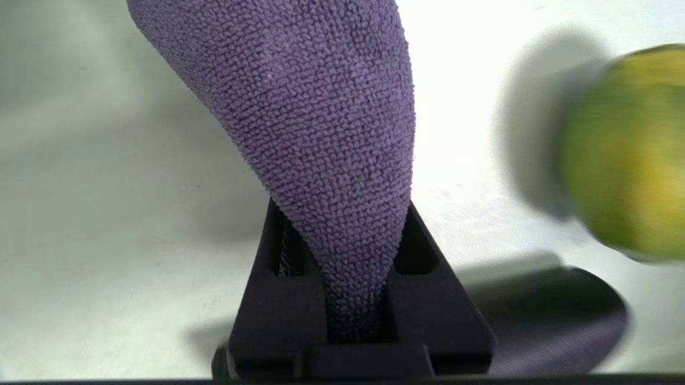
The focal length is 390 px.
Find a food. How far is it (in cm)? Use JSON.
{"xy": [624, 140], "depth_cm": 14.1}
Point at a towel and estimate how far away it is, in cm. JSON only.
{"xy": [272, 25], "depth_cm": 7.1}
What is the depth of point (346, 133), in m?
0.075
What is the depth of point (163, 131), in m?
0.158
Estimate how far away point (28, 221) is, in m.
0.156
